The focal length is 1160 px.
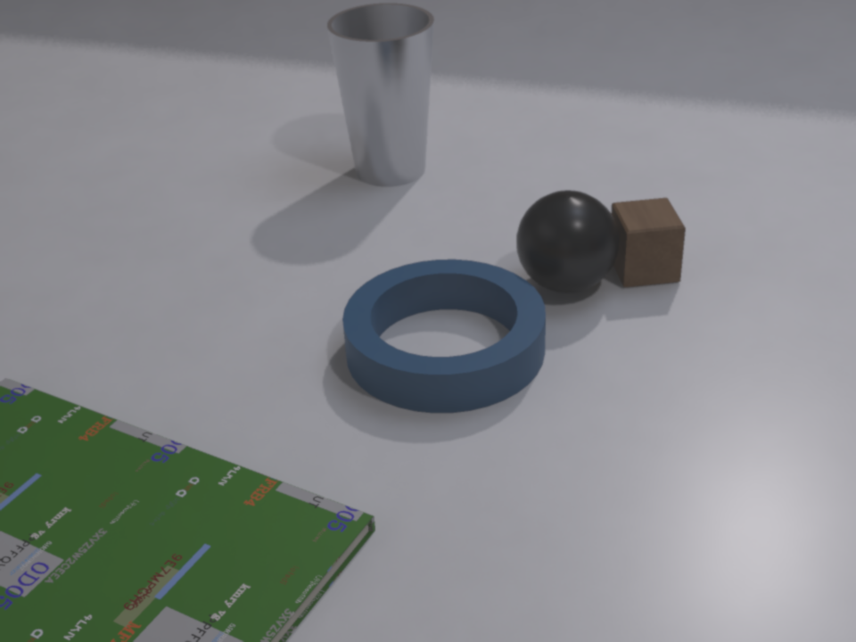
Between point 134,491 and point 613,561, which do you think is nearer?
point 613,561

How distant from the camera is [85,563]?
0.483 meters

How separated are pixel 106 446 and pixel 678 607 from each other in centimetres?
27.0

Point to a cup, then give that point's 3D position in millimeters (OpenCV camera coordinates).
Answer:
(384, 87), at (-27, -144, 716)

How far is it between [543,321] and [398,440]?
99 millimetres

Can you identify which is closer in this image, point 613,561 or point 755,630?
point 755,630

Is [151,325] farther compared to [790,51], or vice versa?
[790,51]

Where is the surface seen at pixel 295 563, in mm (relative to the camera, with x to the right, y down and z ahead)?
(-55, 100, 478)

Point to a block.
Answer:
[648,242]

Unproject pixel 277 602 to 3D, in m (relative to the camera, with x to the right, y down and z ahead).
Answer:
(-0.060, 0.112, 0.462)

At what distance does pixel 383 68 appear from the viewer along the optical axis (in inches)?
27.87

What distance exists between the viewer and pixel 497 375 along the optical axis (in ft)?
1.851

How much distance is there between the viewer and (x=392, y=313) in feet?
2.065

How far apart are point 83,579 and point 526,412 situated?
219 mm

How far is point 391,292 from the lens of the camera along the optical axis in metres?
0.622

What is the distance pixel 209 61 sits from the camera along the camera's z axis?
3.132 feet

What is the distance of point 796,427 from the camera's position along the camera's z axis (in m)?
0.549

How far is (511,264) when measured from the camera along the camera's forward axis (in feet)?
2.227

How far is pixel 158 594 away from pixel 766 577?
0.811 feet
